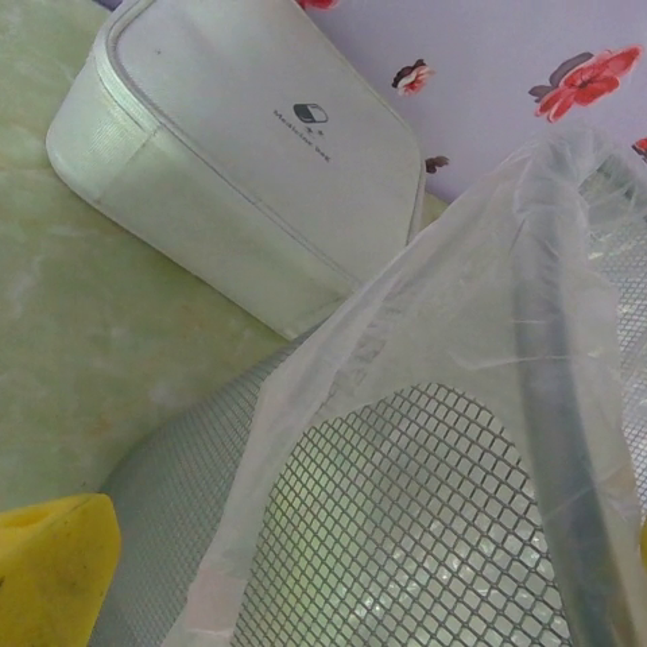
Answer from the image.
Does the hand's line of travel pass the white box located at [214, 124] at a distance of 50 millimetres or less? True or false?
False
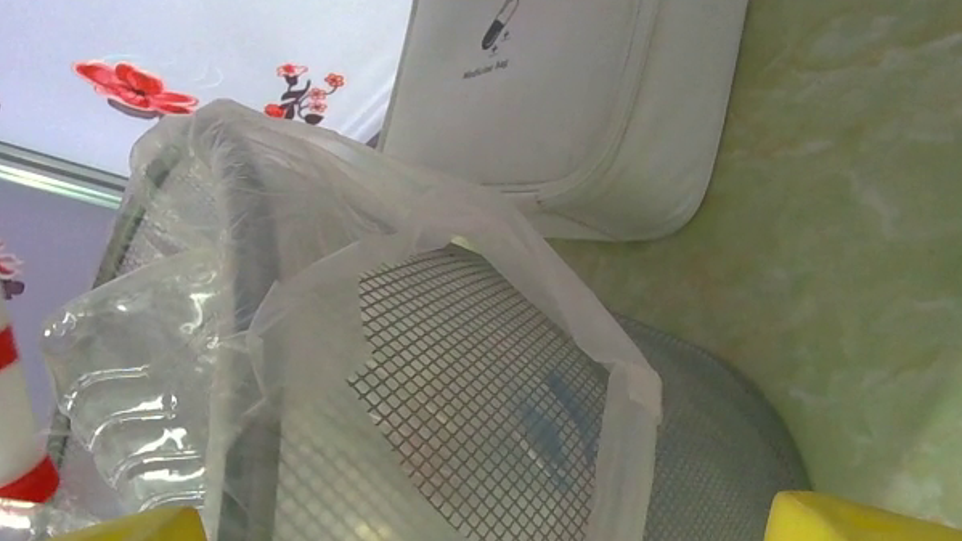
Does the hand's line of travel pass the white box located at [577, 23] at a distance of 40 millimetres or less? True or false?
False
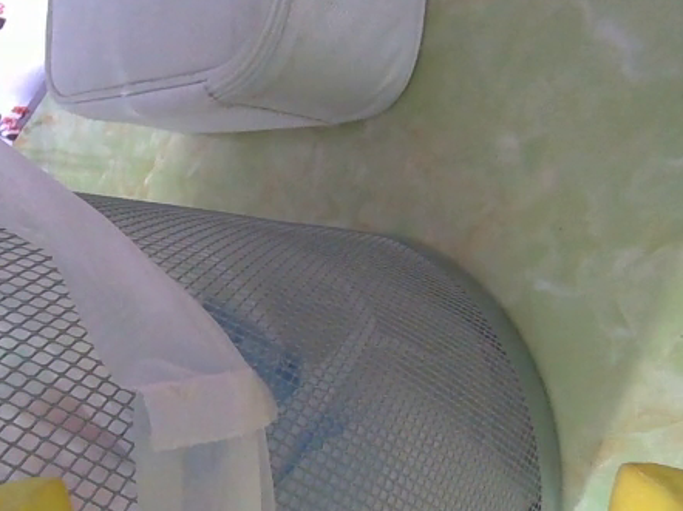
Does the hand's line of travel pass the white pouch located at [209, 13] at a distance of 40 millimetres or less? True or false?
False
